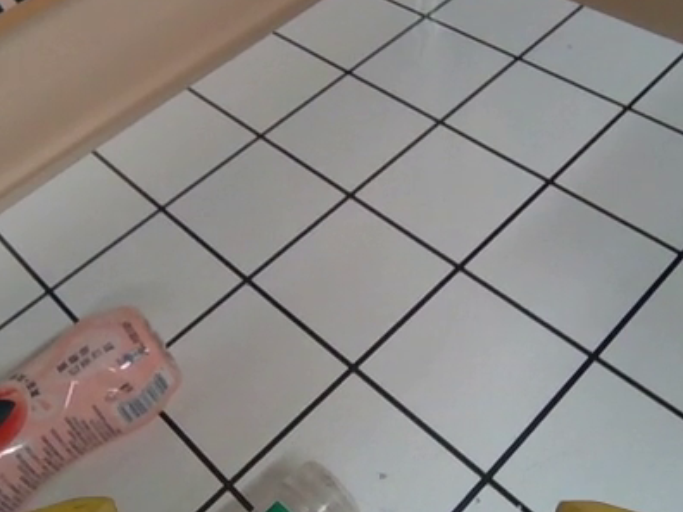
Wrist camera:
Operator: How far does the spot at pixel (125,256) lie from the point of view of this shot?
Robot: 0.484 meters
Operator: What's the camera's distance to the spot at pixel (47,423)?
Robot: 0.350 meters
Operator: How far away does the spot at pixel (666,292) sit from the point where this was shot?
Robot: 0.423 meters
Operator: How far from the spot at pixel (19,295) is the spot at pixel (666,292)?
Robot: 0.428 meters
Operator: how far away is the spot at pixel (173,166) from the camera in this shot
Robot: 0.536 meters
